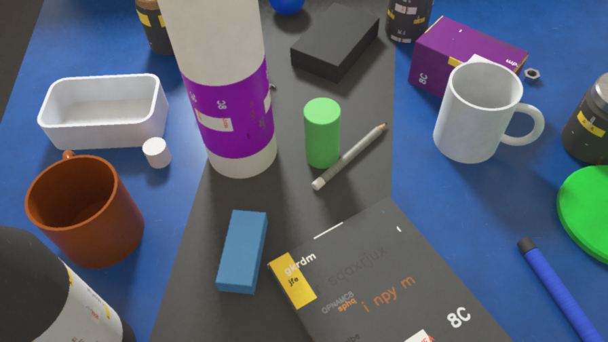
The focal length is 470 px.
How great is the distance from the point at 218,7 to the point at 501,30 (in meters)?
0.51

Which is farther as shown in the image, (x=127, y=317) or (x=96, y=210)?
(x=96, y=210)

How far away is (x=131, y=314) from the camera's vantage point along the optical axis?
1.574 feet

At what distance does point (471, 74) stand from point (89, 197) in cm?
47.2

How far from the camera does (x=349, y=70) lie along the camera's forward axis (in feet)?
2.24

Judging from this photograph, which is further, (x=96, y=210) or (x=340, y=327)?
(x=96, y=210)

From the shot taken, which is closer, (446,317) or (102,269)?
(446,317)

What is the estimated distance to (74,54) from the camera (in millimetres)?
724

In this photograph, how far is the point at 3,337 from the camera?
0.30m

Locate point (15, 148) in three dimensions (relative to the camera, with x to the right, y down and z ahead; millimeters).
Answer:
(-379, -29, 616)

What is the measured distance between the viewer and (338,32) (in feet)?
2.23

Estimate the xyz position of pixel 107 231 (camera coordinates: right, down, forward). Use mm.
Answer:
(-197, 60, 471)

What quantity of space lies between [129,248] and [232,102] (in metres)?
0.20

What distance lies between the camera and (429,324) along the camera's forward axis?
45.1 cm

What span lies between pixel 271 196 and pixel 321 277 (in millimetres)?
123

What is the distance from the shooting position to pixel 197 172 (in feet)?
1.91

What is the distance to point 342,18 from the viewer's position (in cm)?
69.9
